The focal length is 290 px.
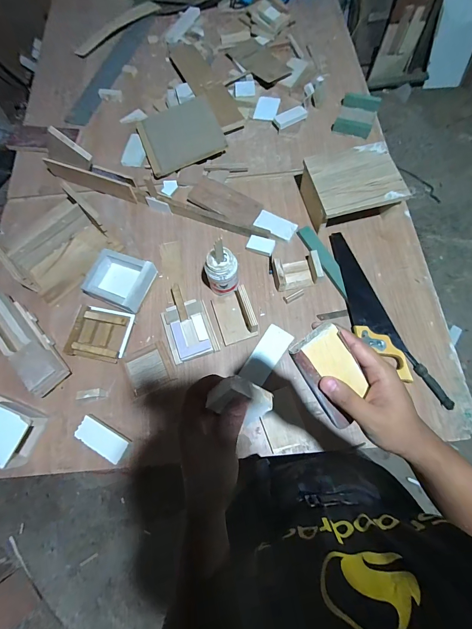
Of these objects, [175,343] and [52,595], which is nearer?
[175,343]

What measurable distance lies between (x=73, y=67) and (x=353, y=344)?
1452mm

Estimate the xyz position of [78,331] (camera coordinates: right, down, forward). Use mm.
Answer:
(-384, 41, 717)

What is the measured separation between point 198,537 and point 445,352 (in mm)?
691

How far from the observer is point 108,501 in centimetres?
124.3

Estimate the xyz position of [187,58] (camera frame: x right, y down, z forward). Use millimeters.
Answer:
(-179, -941, 1079)

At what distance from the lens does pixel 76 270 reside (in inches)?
31.88

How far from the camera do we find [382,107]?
203.7 centimetres

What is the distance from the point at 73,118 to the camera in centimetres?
101.3

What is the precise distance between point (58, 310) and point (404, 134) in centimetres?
211.6

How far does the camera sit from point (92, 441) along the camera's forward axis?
638 millimetres

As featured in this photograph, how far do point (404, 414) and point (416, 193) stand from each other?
1888 mm

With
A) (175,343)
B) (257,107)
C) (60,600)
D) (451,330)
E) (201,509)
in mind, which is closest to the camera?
(201,509)

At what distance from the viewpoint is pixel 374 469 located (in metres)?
0.514

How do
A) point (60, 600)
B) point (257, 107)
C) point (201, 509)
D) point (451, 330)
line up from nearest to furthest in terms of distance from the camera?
point (201, 509)
point (257, 107)
point (60, 600)
point (451, 330)

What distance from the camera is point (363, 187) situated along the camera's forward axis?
29.52 inches

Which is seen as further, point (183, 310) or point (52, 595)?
point (52, 595)

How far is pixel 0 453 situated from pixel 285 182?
0.975m

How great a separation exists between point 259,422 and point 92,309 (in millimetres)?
491

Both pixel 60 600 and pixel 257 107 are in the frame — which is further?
pixel 60 600

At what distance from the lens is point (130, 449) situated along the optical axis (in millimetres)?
652

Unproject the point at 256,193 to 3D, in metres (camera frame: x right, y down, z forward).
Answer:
(0.061, -0.362, 0.883)

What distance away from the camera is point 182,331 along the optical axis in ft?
2.343
